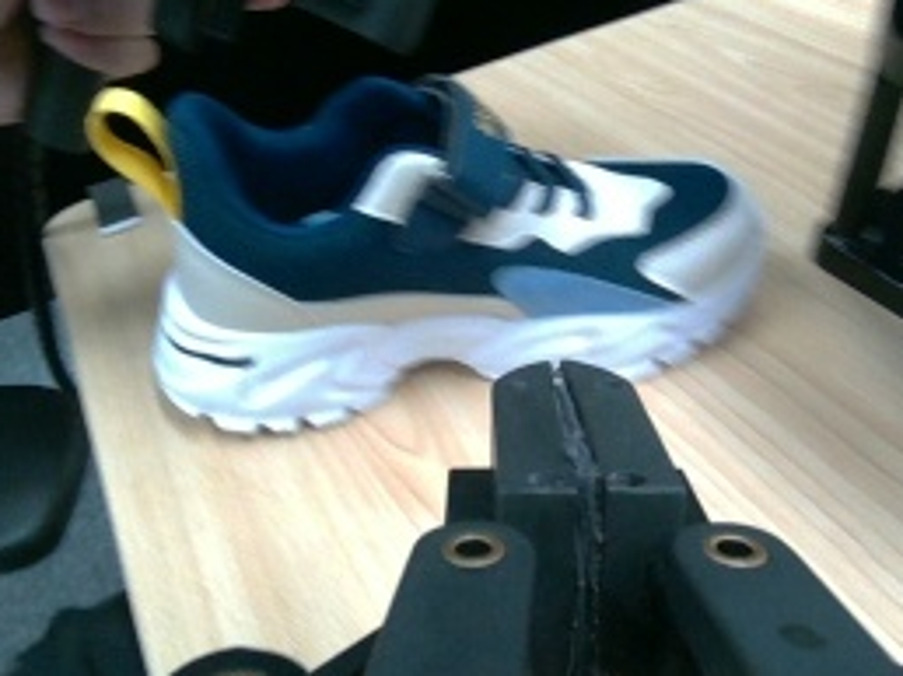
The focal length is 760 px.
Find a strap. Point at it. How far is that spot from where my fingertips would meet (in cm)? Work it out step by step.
Where the fingertips would meet: at (551, 424), depth ≈ 11.2 cm
Strap: at (145, 166), depth ≈ 23.7 cm
Ahead = object depth - fingertip depth = 23.7 - 11.2 = 12.5 cm
Right of the fingertips ≈ -11.7 cm
Down from the fingertips ≈ -7.3 cm
Total distance = √(ahead² + right² + down²) = √(12.5² + (-11.7)² + (-7.3)²) = 18.6 cm
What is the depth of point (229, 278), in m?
0.234
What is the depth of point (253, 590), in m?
0.228
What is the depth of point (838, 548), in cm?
21.9
